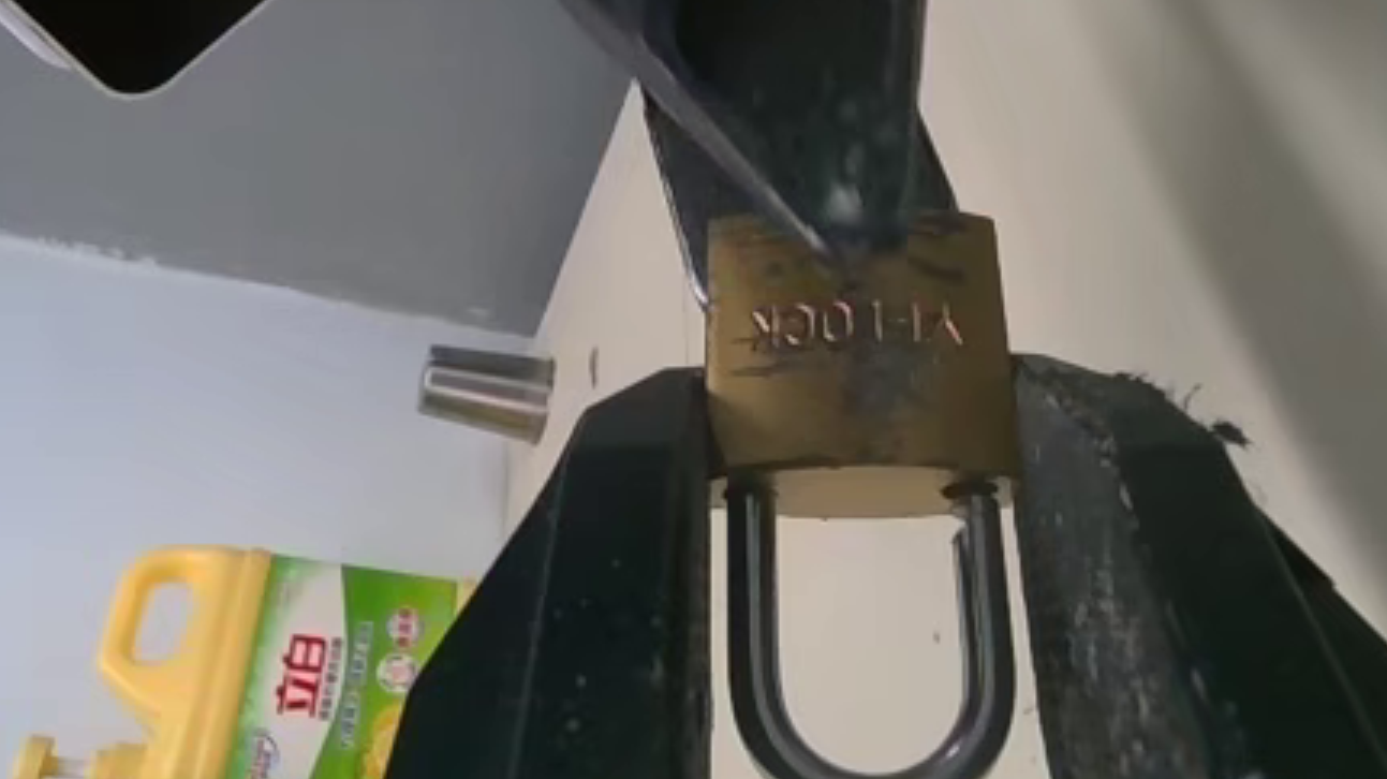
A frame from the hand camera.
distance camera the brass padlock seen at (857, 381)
Around 0.095 m.
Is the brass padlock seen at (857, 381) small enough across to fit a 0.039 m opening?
Yes
